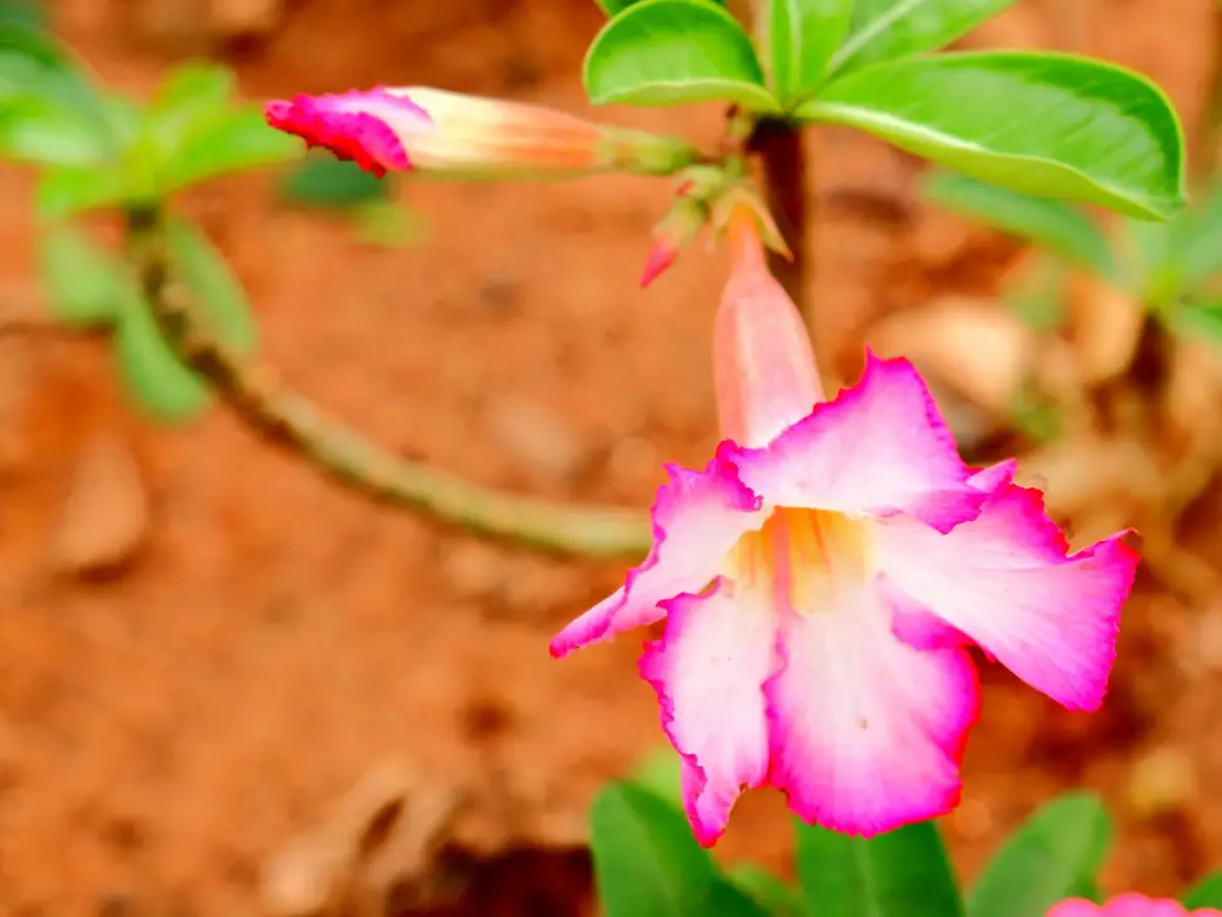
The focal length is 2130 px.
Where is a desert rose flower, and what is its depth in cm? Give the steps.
Pixel: (845, 585)
Opposite edges: (733, 223), (938, 814)
Size in pixels = sqrt((938 - 733)^2 + (814 - 223)^2) = 626 px
True size ≈ 6.3 cm
Distance = focal length * true size / size in pixels = 2130 * 6.3 / 626 = 21.4 cm
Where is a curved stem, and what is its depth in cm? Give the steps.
Pixel: (361, 450)
Opposite edges: (127, 239), (640, 553)
Size in pixels = sqrt((640 - 127)^2 + (553 - 239)^2) = 601 px
True size ≈ 9.3 cm
Distance = focal length * true size / size in pixels = 2130 * 9.3 / 601 = 33.0 cm
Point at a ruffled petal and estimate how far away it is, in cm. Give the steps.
Pixel: (715, 698)
Opposite edges: (711, 844), (718, 580)
Size in pixels = sqrt((718 - 711)^2 + (844 - 580)^2) = 264 px
True size ≈ 2.7 cm
Distance = focal length * true size / size in pixels = 2130 * 2.7 / 264 = 21.8 cm
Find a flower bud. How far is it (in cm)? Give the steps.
Pixel: (468, 135)
Opposite edges: (263, 113), (690, 155)
Size in pixels = sqrt((690 - 263)^2 + (155 - 113)^2) = 429 px
True size ≈ 4.6 cm
Distance = focal length * true size / size in pixels = 2130 * 4.6 / 429 = 22.8 cm
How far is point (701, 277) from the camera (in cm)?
48.7
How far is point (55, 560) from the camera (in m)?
0.422
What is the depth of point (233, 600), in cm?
42.4
